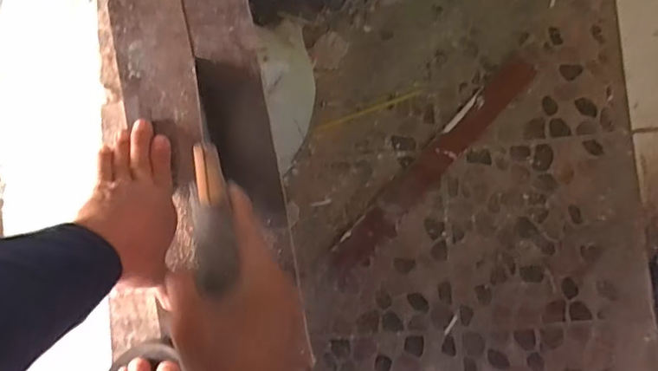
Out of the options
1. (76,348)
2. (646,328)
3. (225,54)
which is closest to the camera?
(225,54)

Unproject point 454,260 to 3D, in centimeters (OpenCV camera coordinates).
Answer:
(23.4, 13.9, 95.4)

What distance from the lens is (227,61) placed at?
522mm

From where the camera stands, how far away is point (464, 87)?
0.98 metres

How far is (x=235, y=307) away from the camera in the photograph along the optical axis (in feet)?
1.02

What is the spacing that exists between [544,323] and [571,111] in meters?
0.39

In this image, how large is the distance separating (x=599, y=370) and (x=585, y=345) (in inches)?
1.87

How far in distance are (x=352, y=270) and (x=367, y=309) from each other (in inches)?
3.06

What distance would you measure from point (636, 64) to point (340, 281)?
0.68 m

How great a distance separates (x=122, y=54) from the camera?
52.9 cm

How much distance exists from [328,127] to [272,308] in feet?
2.31

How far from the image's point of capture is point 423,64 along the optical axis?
3.259ft

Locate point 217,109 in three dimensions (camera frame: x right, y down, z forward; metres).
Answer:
(-0.112, -0.076, 0.517)

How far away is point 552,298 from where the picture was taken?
3.072 feet

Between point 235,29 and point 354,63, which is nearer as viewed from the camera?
point 235,29

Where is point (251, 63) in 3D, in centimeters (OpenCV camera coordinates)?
(-7.9, -12.4, 52.4)

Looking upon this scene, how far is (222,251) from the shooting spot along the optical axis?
331mm

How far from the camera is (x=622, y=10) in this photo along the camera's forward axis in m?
0.96

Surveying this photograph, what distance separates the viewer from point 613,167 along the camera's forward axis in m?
0.94

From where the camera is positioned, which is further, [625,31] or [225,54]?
[625,31]

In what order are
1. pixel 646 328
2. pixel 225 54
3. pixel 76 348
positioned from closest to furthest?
pixel 225 54, pixel 76 348, pixel 646 328

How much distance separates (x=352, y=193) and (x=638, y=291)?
537 mm

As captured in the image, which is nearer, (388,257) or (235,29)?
(235,29)
